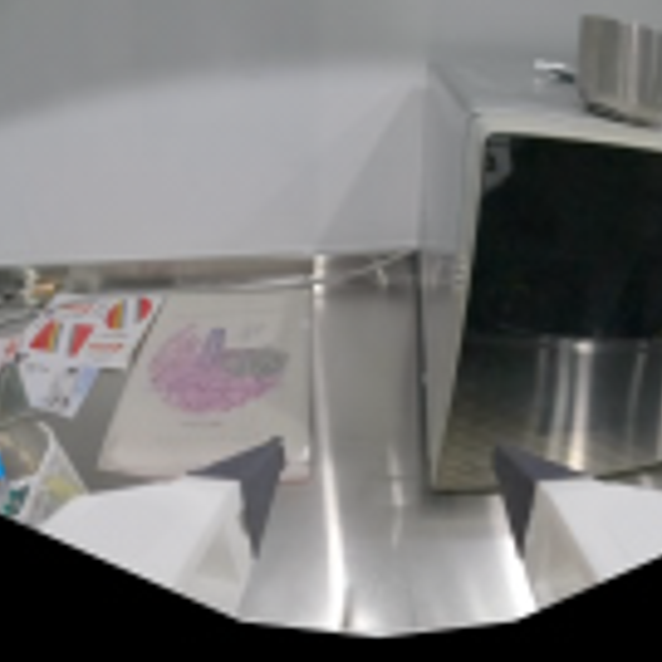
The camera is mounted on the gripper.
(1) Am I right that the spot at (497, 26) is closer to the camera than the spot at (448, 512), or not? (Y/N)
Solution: N
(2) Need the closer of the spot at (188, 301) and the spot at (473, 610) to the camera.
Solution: The spot at (473, 610)
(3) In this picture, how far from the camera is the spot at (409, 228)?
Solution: 57.0 cm
